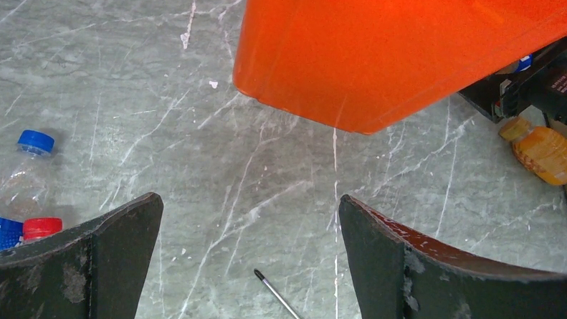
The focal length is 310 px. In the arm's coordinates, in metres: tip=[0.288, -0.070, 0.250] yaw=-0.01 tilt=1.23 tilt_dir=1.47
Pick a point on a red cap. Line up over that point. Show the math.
Red cap: at (41, 227)
Where the gripper would land: (204, 240)
Gap right in the image ≈ -0.158 m
Gap up in the image ≈ 0.002 m
Image right, in the arm's axes = (cos(yaw), sin(yaw)) = (cos(-0.01), sin(-0.01)) = (1.000, -0.010)
Image up, in the arm's axes = (-sin(yaw), cos(yaw)) = (0.010, 1.000)
Move = gap right · image right + gap up · image up = -0.158 · (1.000, -0.010) + 0.002 · (0.010, 1.000) = (-0.158, 0.004) m
New position = tip + move = (0.288, -0.070) + (-0.158, 0.004) = (0.130, -0.066) m
Distance to move = √((-0.158)² + 0.004²) = 0.158 m
Lined up already (within 0.02 m)? 0.158 ≥ 0.02, so no
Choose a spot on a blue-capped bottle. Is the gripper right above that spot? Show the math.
Blue-capped bottle: at (27, 175)
Where the gripper would land: (204, 240)
Gap right in the image ≈ -0.197 m
Gap up in the image ≈ 0.060 m
Image right, in the arm's axes = (cos(yaw), sin(yaw)) = (cos(-0.01), sin(-0.01)) = (1.000, -0.010)
Image up, in the arm's axes = (-sin(yaw), cos(yaw)) = (0.010, 1.000)
Move = gap right · image right + gap up · image up = -0.197 · (1.000, -0.010) + 0.060 · (0.010, 1.000) = (-0.196, 0.062) m
New position = tip + move = (0.288, -0.070) + (-0.196, 0.062) = (0.092, -0.008) m
Distance to move = √((-0.196)² + 0.062²) = 0.206 m
Lined up (within 0.02 m)? 0.206 ≥ 0.02, so no
